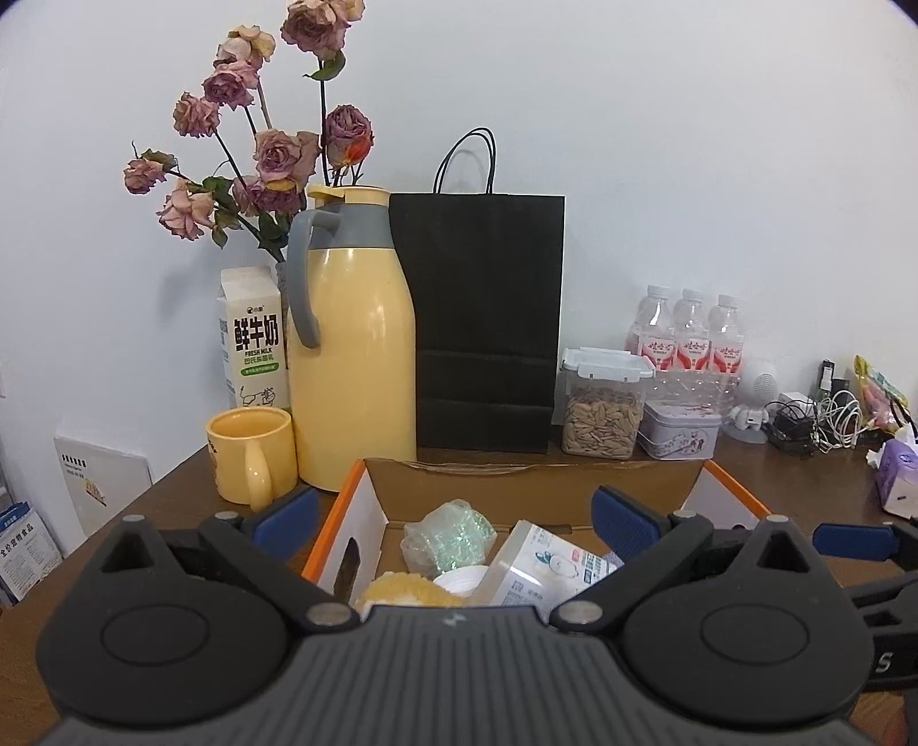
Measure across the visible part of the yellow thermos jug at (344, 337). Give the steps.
True size ≈ 13.0 cm
Edges: (288, 338), (414, 337)
Size in pixels = √((414 − 288)² + (338 − 337)²) = 126 px
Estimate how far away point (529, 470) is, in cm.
36.0
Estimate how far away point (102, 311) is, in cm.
67.8
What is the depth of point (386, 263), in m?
0.412
